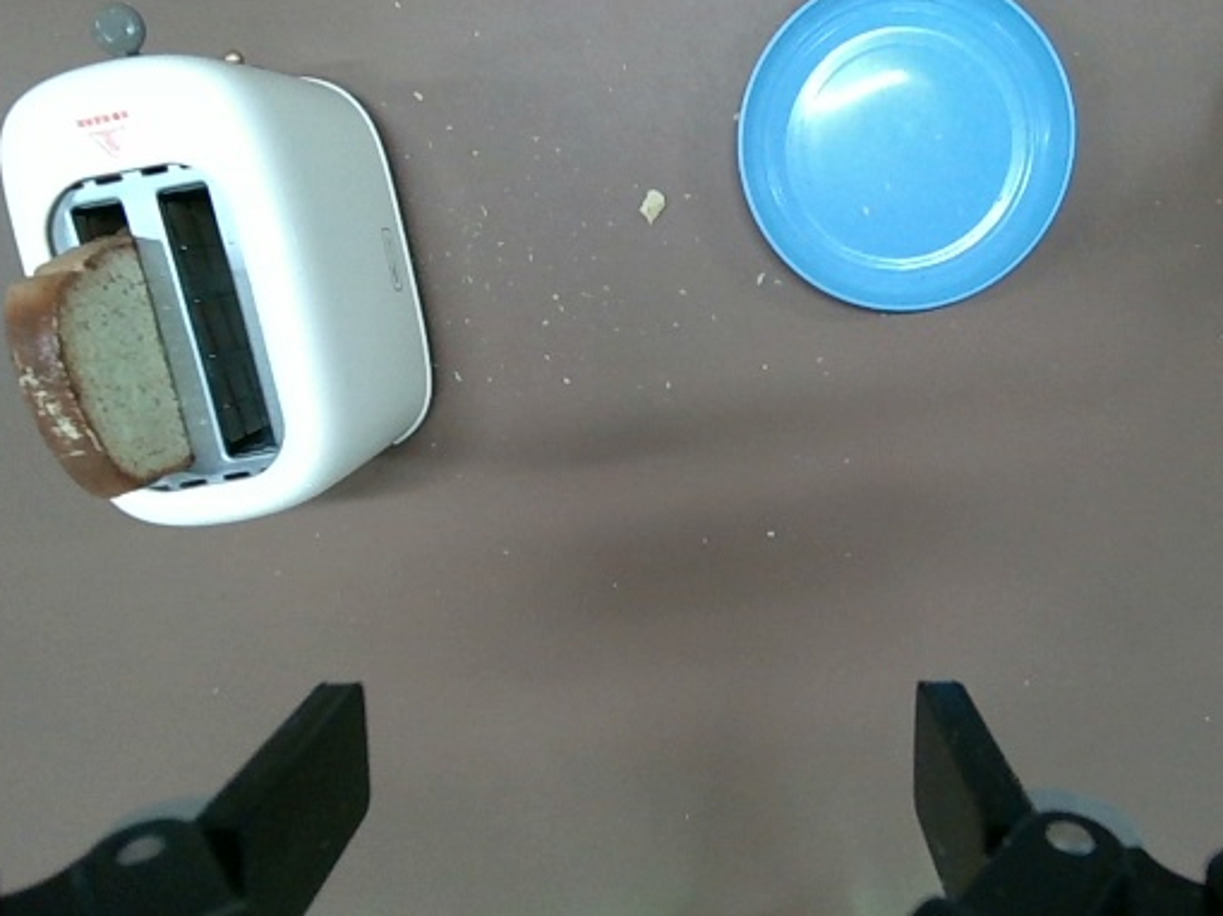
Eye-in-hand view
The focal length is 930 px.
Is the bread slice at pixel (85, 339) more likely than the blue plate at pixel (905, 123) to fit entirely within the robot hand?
Yes.
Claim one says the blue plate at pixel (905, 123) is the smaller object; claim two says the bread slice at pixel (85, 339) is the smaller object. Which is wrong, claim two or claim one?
Claim one.
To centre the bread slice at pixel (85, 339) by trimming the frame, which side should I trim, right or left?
Right.
